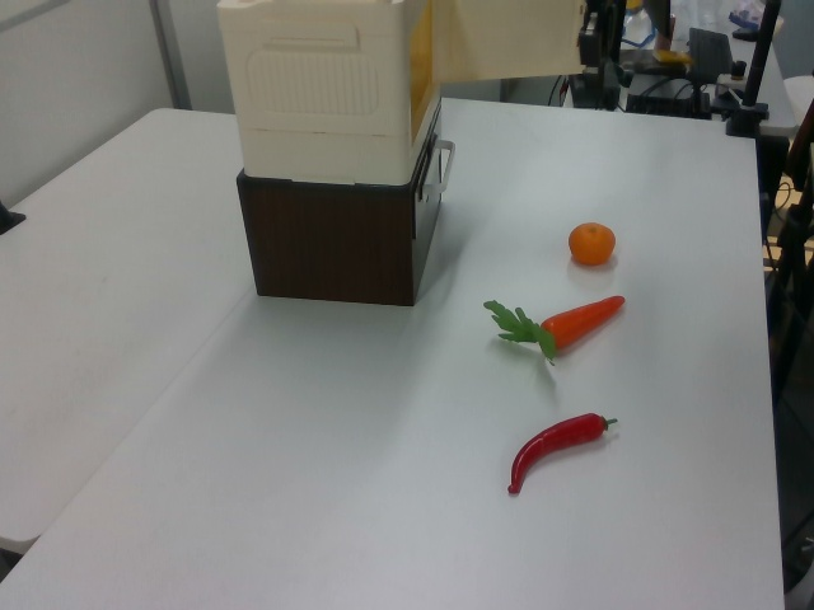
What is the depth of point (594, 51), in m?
1.04
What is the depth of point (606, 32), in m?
1.05
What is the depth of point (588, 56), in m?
1.06
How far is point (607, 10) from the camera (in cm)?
104.9
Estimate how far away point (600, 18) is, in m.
1.03
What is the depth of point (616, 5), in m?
1.10
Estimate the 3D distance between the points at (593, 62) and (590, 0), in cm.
8.2
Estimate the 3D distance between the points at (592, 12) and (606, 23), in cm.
3.1
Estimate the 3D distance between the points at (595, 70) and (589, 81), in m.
0.02
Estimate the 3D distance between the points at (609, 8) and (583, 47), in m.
0.08
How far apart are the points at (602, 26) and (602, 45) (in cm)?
2.9
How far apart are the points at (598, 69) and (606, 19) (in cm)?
7.0
